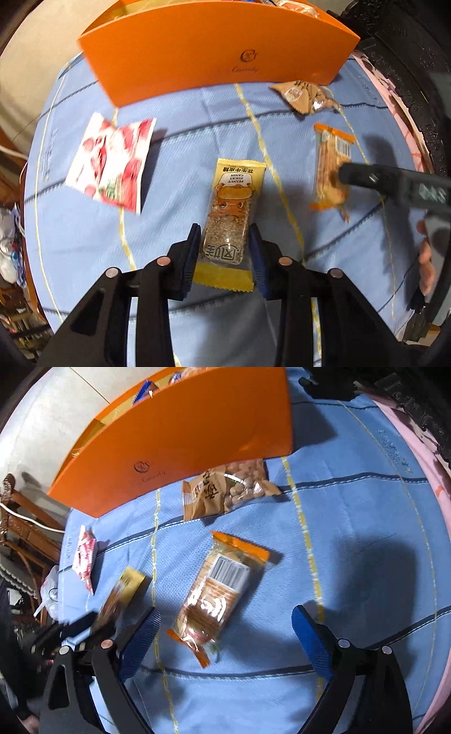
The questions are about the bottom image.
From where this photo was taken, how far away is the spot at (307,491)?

Around 5.6 in.

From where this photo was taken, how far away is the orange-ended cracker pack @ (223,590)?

Around 5.0 in.

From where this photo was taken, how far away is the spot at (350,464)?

Around 5.2 in.

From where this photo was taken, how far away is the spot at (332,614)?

Around 4.6 in.

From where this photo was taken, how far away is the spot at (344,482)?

Around 5.2 in.

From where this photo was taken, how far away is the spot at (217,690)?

Around 5.1 in.

